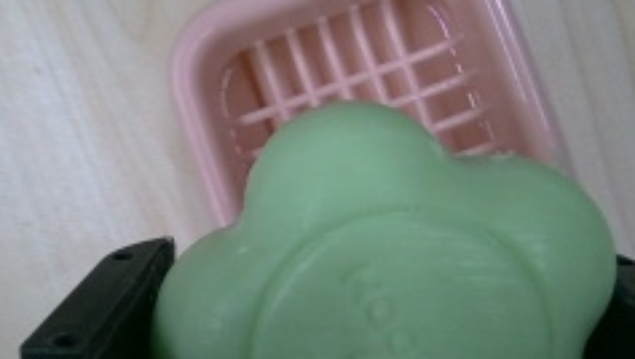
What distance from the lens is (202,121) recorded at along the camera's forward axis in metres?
0.145

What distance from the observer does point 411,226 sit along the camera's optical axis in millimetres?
68

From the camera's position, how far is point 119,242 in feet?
0.576

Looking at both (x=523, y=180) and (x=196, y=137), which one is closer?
(x=523, y=180)

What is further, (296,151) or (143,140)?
(143,140)

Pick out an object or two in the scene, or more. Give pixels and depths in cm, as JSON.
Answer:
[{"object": "green flower-shaped soap", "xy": [389, 336], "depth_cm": 6.9}, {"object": "pink slatted soap dish", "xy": [368, 60], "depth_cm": 16.5}]

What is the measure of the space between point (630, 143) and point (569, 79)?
0.027 m

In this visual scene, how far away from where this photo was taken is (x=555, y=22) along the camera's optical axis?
178mm

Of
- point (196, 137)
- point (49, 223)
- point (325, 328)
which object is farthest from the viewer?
point (49, 223)

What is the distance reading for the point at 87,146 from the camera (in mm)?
177

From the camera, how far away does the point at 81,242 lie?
6.90 inches

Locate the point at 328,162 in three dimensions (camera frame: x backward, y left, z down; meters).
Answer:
(-0.071, -0.001, -0.002)

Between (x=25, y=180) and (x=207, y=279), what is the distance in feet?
0.424

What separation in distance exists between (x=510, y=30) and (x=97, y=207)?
0.126 meters

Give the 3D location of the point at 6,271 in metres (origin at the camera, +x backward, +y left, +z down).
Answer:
(-0.175, 0.096, 0.028)

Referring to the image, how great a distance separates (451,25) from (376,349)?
10.9 centimetres

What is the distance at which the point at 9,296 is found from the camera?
0.174 meters

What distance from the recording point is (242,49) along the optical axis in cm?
15.6
